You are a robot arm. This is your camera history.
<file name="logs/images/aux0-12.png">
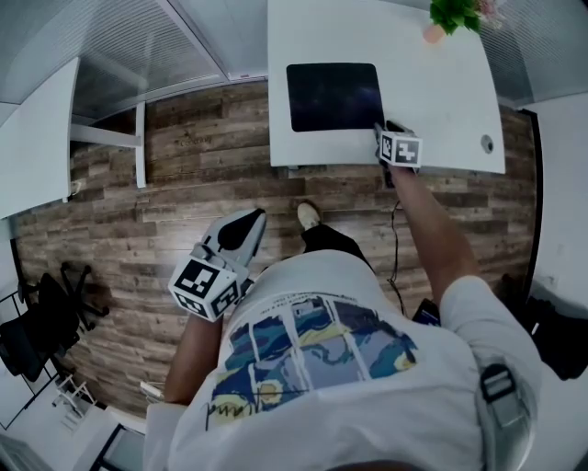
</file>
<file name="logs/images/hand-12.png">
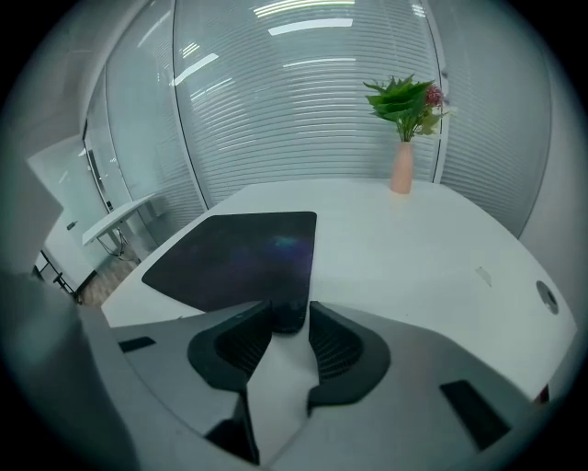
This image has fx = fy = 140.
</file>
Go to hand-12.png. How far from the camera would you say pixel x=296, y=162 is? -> 0.505 m.
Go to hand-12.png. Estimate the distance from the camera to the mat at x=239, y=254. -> 0.193 m.
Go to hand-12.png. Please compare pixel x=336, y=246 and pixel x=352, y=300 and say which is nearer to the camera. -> Pixel x=352, y=300.
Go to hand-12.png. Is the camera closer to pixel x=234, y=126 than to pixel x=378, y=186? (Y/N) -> N.
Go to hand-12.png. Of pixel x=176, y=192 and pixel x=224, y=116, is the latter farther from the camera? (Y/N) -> N.
